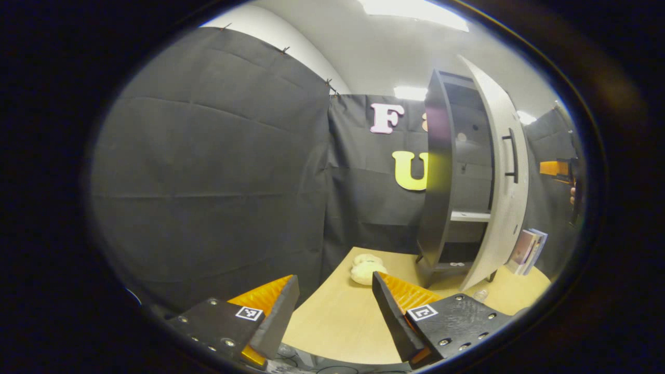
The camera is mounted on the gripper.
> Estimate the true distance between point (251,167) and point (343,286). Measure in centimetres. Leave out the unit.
76.3
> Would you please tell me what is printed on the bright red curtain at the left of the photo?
The curtain at the left is actually black rather than red, and it looks plain, with no print visible.
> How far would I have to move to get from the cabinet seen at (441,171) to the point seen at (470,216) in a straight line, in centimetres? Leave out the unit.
25.1
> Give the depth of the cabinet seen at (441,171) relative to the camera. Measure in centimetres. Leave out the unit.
59.3
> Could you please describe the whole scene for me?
A wide, round fisheye view shows a two-fingered gripper with orange finger pads reaching towards a light wooden-coloured table. A pale rounded object and a dark cabinet with its light-coloured door open stand on the table. Black curtains hang around the area, with colourful letters on the one behind, and ceiling lights shine above.
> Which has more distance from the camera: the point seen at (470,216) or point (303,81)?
point (303,81)
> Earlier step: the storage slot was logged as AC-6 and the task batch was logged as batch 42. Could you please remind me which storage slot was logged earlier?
Slot AC-6.
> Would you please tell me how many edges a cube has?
A cube has twelve edges.
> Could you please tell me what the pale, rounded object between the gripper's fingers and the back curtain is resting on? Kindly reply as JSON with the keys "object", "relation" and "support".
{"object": "pale rounded object", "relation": "on", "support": "table"}
